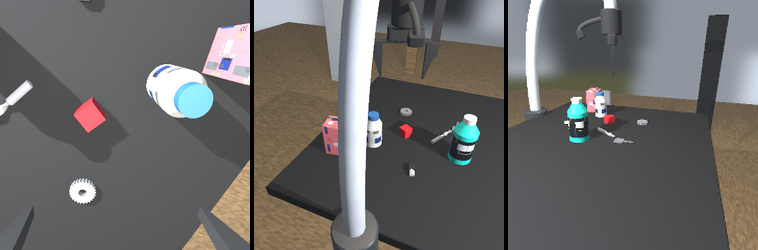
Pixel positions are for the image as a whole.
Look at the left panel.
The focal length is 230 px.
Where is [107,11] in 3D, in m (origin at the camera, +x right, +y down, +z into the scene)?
(-0.021, -0.127, 0.263)

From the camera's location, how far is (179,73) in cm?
22.4

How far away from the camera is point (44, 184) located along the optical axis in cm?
32.5

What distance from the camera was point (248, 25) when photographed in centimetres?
22.9

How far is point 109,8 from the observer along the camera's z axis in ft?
0.862

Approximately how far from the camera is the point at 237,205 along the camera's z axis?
1.548 m

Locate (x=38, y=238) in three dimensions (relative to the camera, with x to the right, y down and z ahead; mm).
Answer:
(-147, 194, 358)

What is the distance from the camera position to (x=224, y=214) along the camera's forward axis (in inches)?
61.49

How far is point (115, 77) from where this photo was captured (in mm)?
288

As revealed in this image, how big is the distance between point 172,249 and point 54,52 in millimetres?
369

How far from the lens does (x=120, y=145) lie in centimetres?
31.8
